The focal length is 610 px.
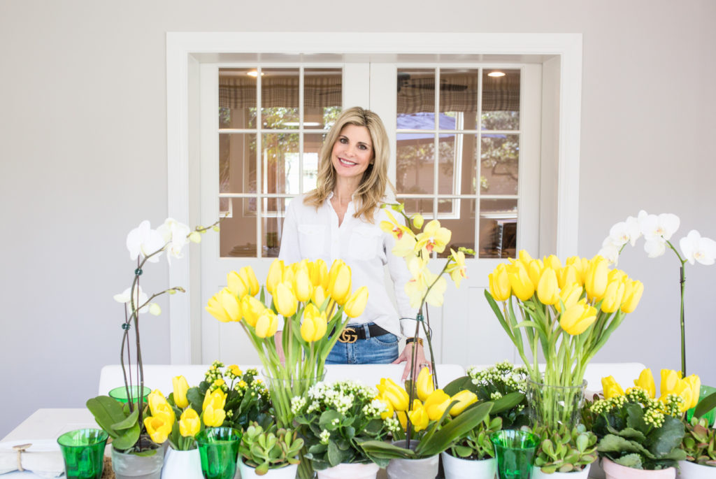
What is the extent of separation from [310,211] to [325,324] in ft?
3.80

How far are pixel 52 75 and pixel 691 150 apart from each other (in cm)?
333

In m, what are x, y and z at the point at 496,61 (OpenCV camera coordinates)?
(0.76, -0.98, 3.35)

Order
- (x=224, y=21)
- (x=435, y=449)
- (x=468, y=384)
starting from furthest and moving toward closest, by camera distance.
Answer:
(x=224, y=21) > (x=468, y=384) > (x=435, y=449)

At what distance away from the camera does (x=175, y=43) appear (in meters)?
3.10

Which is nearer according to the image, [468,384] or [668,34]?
[468,384]

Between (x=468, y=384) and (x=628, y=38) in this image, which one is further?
(x=628, y=38)

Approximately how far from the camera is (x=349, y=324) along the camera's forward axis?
2.08 m

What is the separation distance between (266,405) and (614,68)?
2.76 m

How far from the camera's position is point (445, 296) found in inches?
137

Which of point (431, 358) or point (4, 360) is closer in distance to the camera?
point (431, 358)

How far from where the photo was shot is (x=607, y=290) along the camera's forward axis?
1.06m

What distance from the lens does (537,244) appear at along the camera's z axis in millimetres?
3480

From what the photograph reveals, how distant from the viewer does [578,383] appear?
111 centimetres

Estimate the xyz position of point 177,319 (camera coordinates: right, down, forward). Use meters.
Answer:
(-0.94, 0.42, 3.17)

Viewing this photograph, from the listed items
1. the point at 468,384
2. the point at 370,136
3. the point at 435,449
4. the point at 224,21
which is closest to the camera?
the point at 435,449

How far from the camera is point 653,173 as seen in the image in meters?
3.19

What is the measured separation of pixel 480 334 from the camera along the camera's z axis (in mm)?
3455

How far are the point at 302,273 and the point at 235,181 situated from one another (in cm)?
251

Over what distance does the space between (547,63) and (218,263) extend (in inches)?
83.9

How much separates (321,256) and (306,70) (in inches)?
63.0

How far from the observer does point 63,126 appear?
3131 millimetres

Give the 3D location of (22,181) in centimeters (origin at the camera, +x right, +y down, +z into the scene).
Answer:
(-173, -30, 314)
